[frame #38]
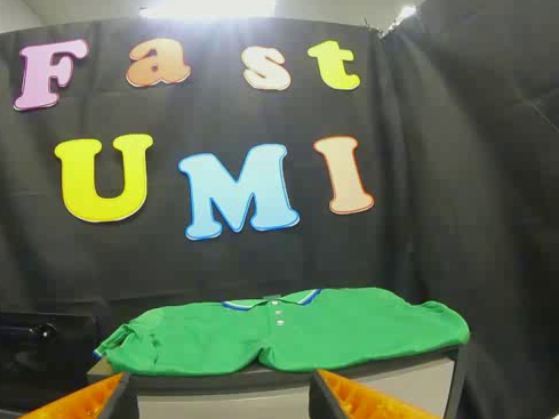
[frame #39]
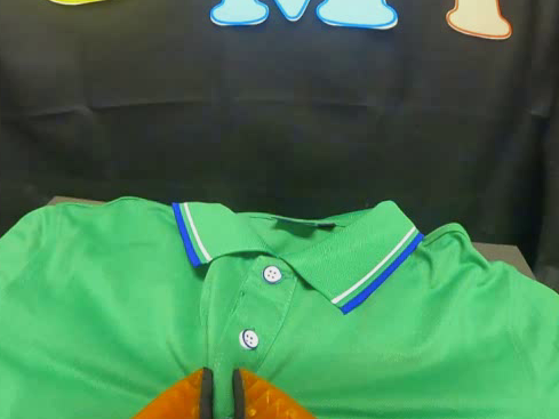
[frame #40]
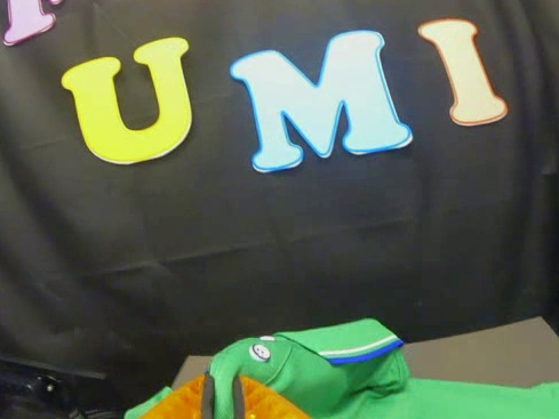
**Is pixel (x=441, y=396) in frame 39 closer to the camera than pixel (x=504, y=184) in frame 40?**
yes

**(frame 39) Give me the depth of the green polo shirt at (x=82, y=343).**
approximately 14.7 centimeters

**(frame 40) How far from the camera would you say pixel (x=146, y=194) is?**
approximately 82.6 centimeters

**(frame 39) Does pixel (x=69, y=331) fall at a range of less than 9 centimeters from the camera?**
no

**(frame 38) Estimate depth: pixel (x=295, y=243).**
approximately 115.6 centimeters

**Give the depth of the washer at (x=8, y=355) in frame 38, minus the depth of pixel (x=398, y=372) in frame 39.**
34.0 centimeters

